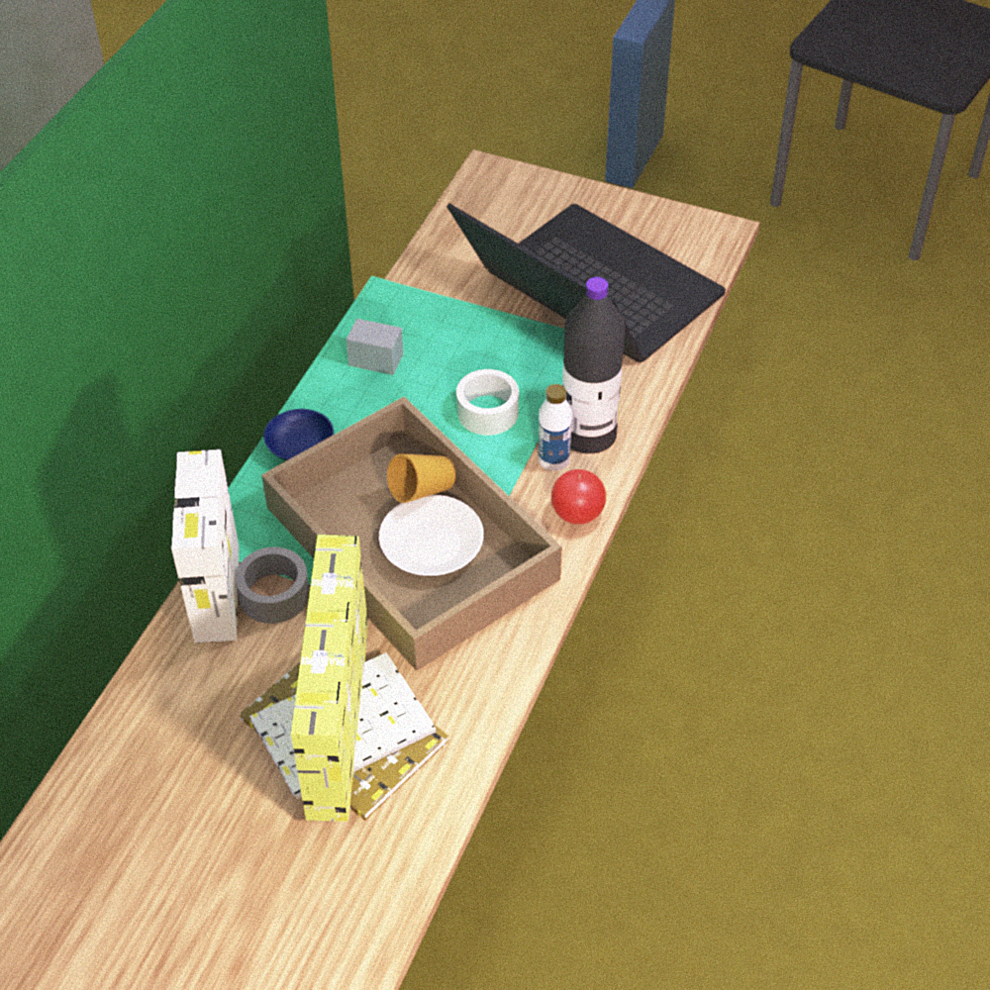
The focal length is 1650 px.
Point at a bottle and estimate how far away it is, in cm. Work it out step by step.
Location: (593, 368)
Opposite edges: (563, 364), (621, 366)
Span in the image = √((621 - 563)² + (366 - 364)²) = 58 px
True span ≈ 8.6 cm
Distance = focal length · true span / span in the image = 1650 · 8.6 / 58 = 244.7 cm
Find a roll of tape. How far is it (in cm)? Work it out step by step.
Location: (271, 566)
Opposite edges: (266, 547), (278, 622)
Span in the image = √((278 - 266)² + (622 - 547)²) = 76 px
True span ≈ 11.1 cm
Distance = focal length · true span / span in the image = 1650 · 11.1 / 76 = 241.0 cm
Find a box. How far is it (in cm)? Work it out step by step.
Location: (331, 679)
Opposite edges: (315, 820), (344, 536)
Span in the image = √((344 - 315)² + (820 - 536)²) = 285 px
True span ≈ 36.5 cm
Distance = focal length · true span / span in the image = 1650 · 36.5 / 285 = 211.3 cm
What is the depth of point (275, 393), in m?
3.261
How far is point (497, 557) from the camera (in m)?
2.421
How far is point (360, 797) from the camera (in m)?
2.149
